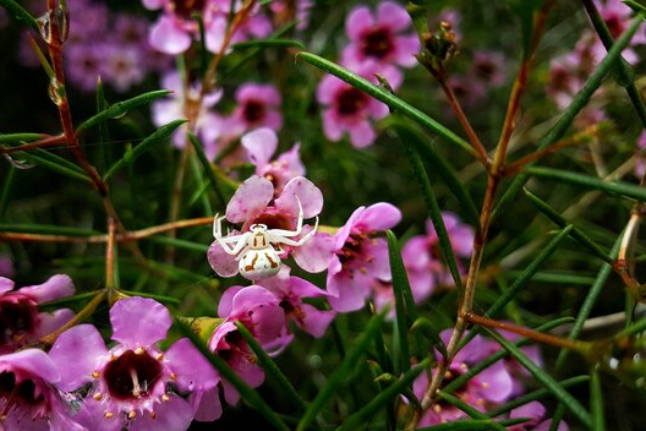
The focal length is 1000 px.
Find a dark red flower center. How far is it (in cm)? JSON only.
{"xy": [7, 322], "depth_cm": 11.3}
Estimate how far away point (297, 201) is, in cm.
10.8
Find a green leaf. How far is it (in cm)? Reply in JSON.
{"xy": [570, 112], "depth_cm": 9.6}
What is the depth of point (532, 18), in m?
0.086
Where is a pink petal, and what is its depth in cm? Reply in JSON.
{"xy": [77, 355], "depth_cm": 10.4}
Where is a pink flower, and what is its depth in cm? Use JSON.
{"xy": [11, 314], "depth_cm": 11.3}
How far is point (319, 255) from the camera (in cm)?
11.1
